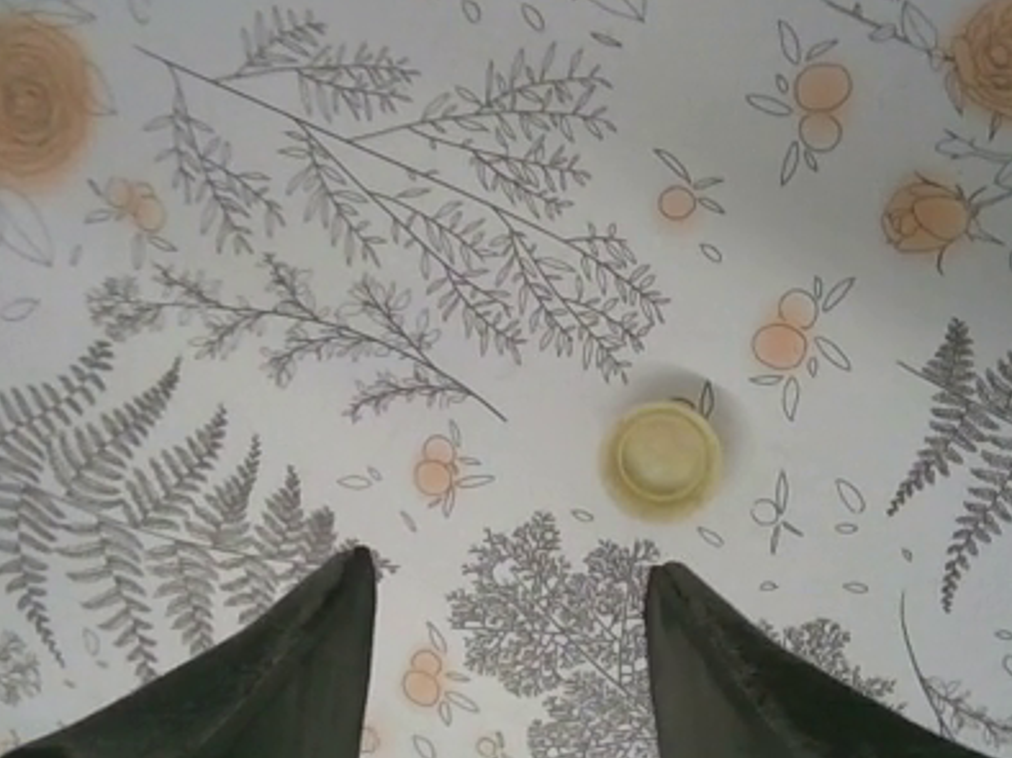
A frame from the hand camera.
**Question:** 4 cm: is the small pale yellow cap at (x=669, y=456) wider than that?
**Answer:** No.

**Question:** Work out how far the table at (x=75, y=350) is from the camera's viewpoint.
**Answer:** About 28.5 cm.

